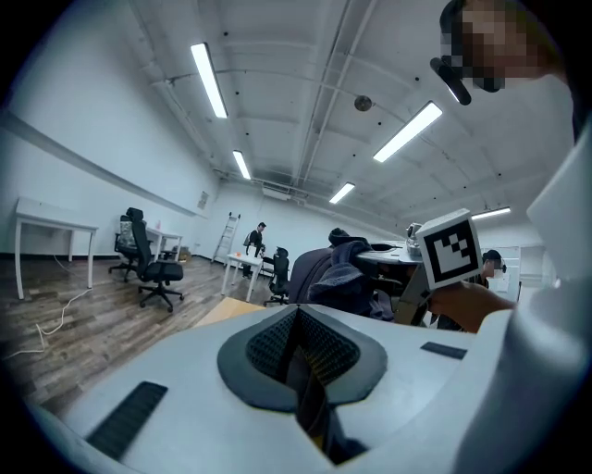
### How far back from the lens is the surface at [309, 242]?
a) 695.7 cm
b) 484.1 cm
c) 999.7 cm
b)

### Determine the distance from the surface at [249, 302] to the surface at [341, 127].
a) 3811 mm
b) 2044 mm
a)

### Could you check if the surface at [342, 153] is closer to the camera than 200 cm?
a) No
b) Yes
a)

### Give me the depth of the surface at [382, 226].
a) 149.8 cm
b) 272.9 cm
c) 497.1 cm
c)

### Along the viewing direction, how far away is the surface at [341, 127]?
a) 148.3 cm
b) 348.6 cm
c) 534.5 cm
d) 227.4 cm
d)

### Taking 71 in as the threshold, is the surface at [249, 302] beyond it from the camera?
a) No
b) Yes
b)

